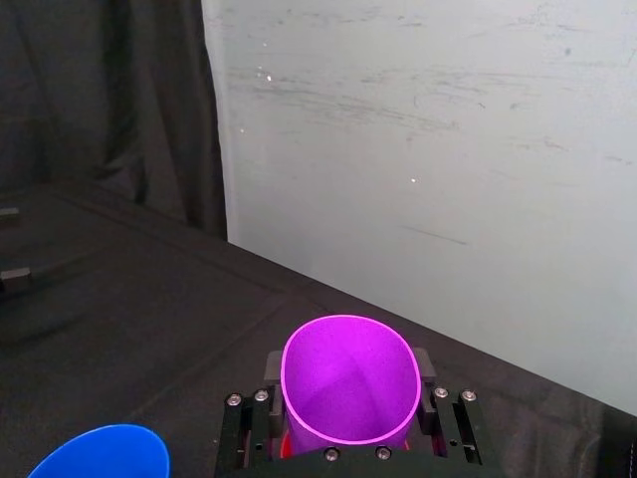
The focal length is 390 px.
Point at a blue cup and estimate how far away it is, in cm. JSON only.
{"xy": [113, 450], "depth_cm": 20.4}
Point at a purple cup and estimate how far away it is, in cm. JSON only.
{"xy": [350, 375], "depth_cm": 18.8}
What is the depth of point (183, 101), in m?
0.796
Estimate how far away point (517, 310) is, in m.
0.637
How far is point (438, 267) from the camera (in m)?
0.692
